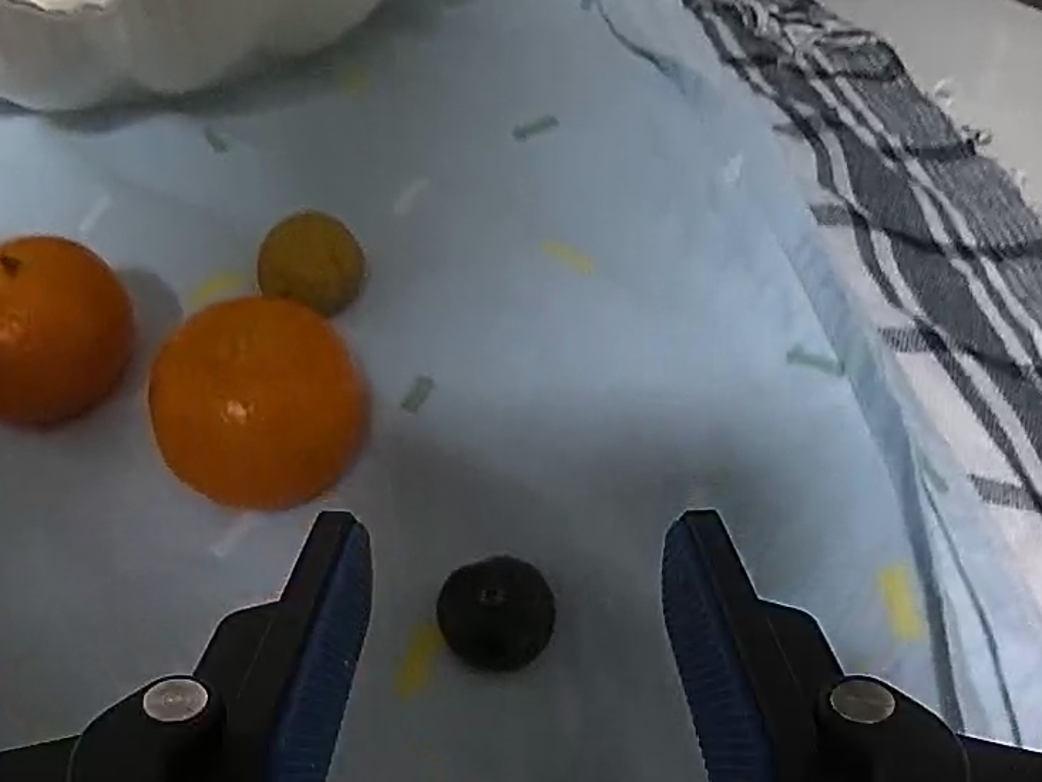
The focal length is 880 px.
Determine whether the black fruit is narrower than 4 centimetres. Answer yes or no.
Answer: yes
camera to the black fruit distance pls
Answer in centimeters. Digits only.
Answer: 14.8
